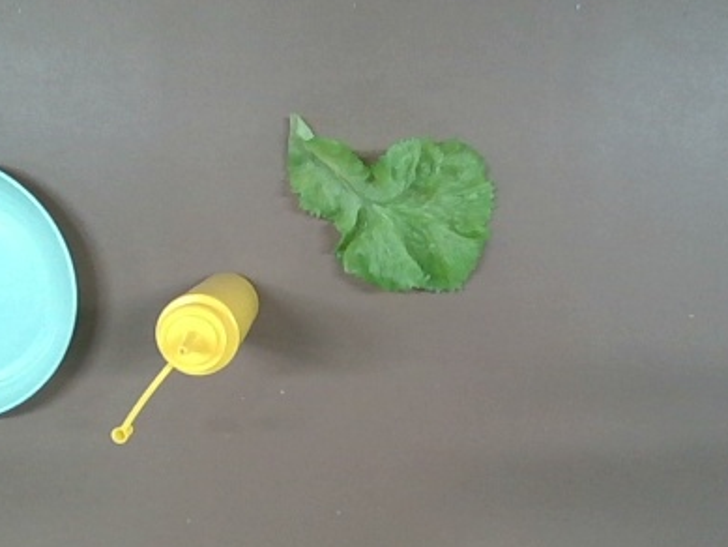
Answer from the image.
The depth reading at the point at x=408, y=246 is 54 cm.
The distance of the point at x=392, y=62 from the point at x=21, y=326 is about 34 cm.
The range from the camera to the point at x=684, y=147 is 55 cm.
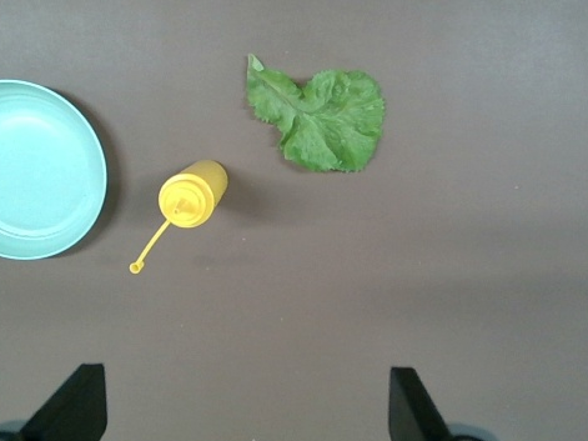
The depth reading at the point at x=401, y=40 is 52 cm.
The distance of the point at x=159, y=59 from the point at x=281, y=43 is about 13 cm.
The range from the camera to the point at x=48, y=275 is 57 cm.
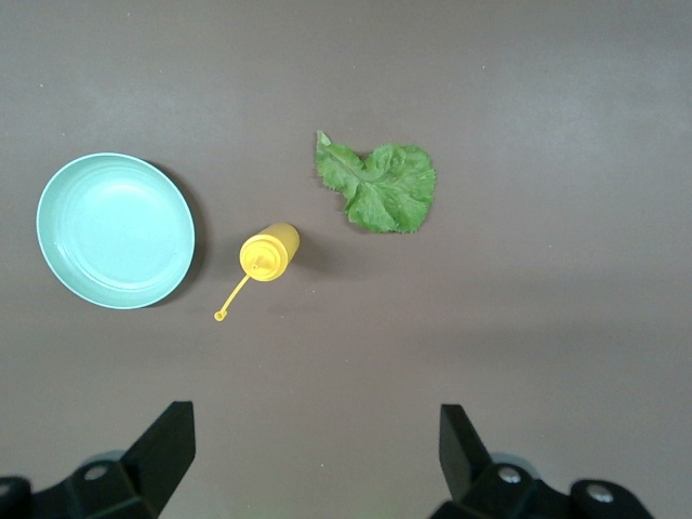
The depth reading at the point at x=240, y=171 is 53 cm.
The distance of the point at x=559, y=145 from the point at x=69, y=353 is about 72 cm.
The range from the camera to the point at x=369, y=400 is 60 cm.
